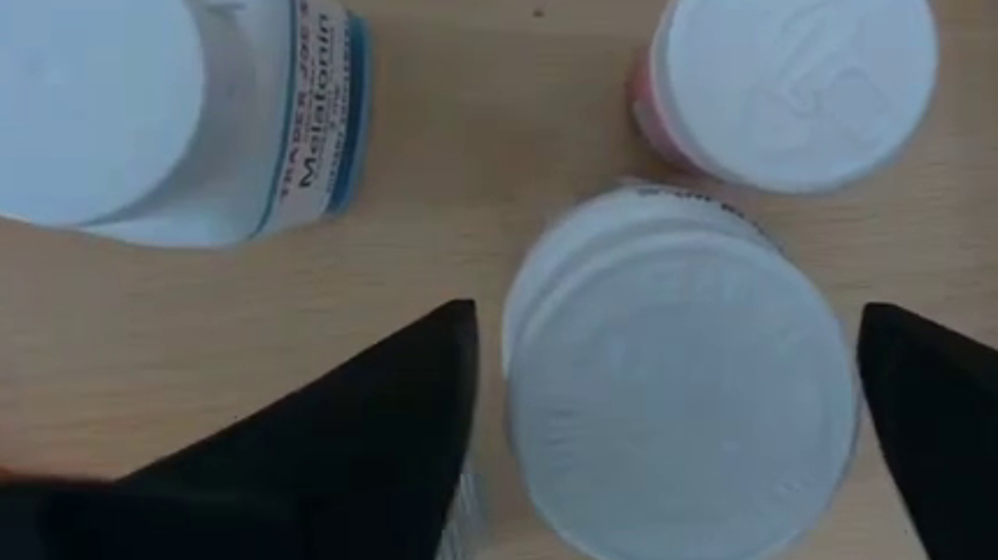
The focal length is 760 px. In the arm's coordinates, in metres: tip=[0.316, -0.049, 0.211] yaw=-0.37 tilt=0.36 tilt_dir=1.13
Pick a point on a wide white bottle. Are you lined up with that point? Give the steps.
Wide white bottle: at (678, 377)
Where the gripper would land: (683, 342)
Error right in the image ≈ -0.002 m
Error up in the image ≈ -0.002 m
Image right, in the arm's axes = (cos(yaw), sin(yaw)) = (cos(-0.37), sin(-0.37)) = (0.932, -0.362)
Image up, in the arm's axes = (-sin(yaw), cos(yaw)) = (0.362, 0.932)
Move = error right · image right + error up · image up = -0.002 · (0.932, -0.362) + (-0.002) · (0.362, 0.932) = (-0.003, -0.001) m
Goal = tip + move = (0.316, -0.049) + (-0.003, -0.001) = (0.313, -0.050) m
Distance to move = √((-0.003)² + (-0.001)²) = 0.003 m
Lined up (within 0.02 m)? 0.003 < 0.02, so yes
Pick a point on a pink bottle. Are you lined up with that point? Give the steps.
Pink bottle: at (799, 52)
Where the gripper would land: (683, 342)
Error right in the image ≈ 0.018 m
Error up in the image ≈ 0.042 m
Image right, in the arm's axes = (cos(yaw), sin(yaw)) = (cos(-0.37), sin(-0.37)) = (0.932, -0.362)
Image up, in the arm's axes = (-sin(yaw), cos(yaw)) = (0.362, 0.932)
Move = error right · image right + error up · image up = 0.018 · (0.932, -0.362) + 0.042 · (0.362, 0.932) = (0.032, 0.033) m
Goal = tip + move = (0.316, -0.049) + (0.032, 0.033) = (0.348, -0.016) m
Distance to move = √(0.032² + 0.033²) = 0.046 m
Lined up (within 0.02 m)? 0.046 ≥ 0.02, so no
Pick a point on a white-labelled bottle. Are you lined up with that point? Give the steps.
White-labelled bottle: at (98, 80)
Where the gripper would land: (683, 342)
Error right in the image ≈ -0.079 m
Error up in the image ≈ 0.037 m
Image right, in the arm's axes = (cos(yaw), sin(yaw)) = (cos(-0.37), sin(-0.37)) = (0.932, -0.362)
Image up, in the arm's axes = (-sin(yaw), cos(yaw)) = (0.362, 0.932)
Move = error right · image right + error up · image up = -0.079 · (0.932, -0.362) + 0.037 · (0.362, 0.932) = (-0.060, 0.063) m
Goal = tip + move = (0.316, -0.049) + (-0.060, 0.063) = (0.256, 0.014) m
Distance to move = √((-0.060)² + 0.063²) = 0.087 m
Lined up (within 0.02 m)? 0.087 ≥ 0.02, so no
